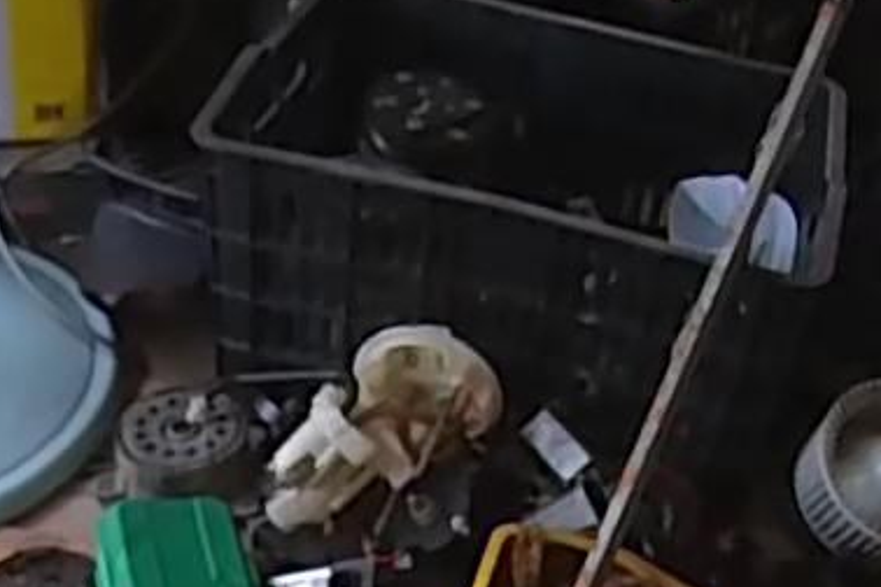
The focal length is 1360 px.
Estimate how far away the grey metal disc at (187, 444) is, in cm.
109.4
